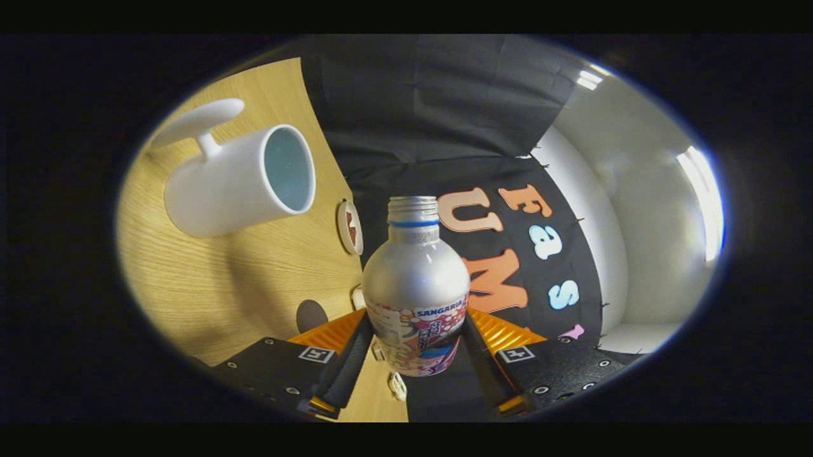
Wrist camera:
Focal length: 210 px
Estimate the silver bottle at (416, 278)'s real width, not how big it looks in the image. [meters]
approximately 0.058 meters
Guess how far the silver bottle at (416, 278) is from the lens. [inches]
approximately 3.9 inches
